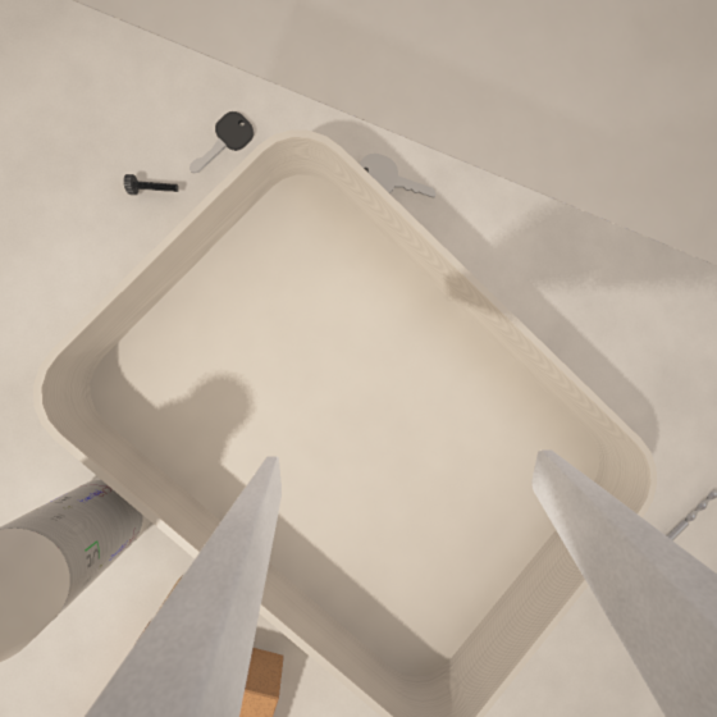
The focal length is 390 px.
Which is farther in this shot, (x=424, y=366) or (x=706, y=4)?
(x=706, y=4)

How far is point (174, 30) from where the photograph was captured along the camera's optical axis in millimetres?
1069

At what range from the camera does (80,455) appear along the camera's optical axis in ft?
0.656

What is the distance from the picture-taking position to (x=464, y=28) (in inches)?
45.60

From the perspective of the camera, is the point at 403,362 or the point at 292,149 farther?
the point at 403,362

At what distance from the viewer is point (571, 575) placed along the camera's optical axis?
0.237 meters

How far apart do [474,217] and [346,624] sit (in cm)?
28.8

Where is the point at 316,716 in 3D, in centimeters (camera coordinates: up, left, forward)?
(-23.5, 2.7, 25.5)

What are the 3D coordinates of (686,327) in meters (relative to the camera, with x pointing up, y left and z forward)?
(0.023, -0.244, 0.289)

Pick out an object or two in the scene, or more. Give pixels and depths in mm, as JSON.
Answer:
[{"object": "bottle", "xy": [59, 557], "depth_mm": 161}, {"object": "tray", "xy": [355, 421], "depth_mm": 258}, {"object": "key", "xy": [391, 176], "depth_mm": 264}, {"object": "bolt", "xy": [136, 186], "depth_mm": 242}]

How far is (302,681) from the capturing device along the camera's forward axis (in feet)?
0.836

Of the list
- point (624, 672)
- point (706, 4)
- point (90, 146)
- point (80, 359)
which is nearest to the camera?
point (80, 359)

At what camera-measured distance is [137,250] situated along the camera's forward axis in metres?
0.248

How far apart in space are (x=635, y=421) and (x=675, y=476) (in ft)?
0.169

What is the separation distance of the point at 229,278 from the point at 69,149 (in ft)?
0.418

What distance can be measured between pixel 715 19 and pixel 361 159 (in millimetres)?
1784

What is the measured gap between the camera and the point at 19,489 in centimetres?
23.9

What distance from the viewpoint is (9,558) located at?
5.72 inches
